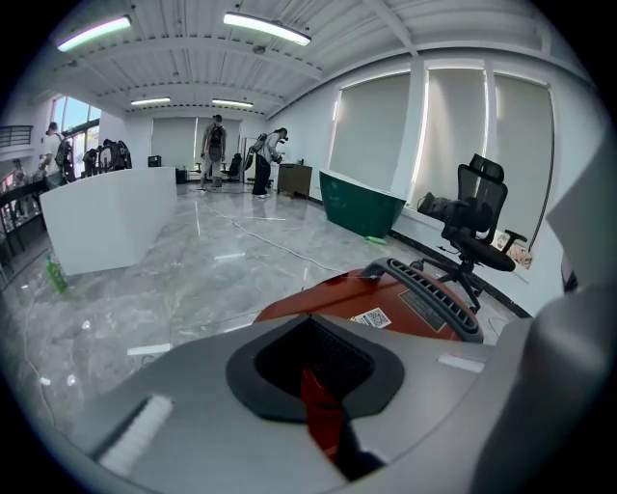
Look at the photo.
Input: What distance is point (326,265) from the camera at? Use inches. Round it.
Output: 38 in
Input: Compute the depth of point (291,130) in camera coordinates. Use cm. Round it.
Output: 354 cm
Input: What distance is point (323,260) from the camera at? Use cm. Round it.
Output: 101 cm
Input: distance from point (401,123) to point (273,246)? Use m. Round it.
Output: 2.44 m
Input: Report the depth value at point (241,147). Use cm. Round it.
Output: 486 cm
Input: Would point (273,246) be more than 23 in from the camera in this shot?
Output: yes
